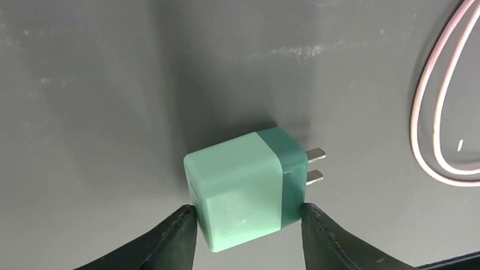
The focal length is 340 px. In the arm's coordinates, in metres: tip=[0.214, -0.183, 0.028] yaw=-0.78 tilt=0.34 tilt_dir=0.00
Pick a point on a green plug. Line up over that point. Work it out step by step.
Green plug: pixel (241, 190)
Going straight down, the gripper lands at: (247, 211)
Gap right in the picture ≈ -0.006 m
Gap up in the picture ≈ 0.024 m
Picture right, in the arm's axes = (cos(yaw), sin(yaw)) = (cos(-0.78), sin(-0.78)) = (0.711, -0.703)
Picture up, in the arm's axes = (-sin(yaw), cos(yaw)) = (0.703, 0.711)
Move = gap right * picture right + gap up * picture up = -0.006 * (0.711, -0.703) + 0.024 * (0.703, 0.711) = (0.013, 0.021) m
Goal = tip + move = (0.214, -0.183) + (0.013, 0.021) = (0.227, -0.162) m
Distance to move = sqrt(0.013^2 + 0.021^2) = 0.025 m
Lined up before the move (within 0.02 m)? 0.025 >= 0.02, so no
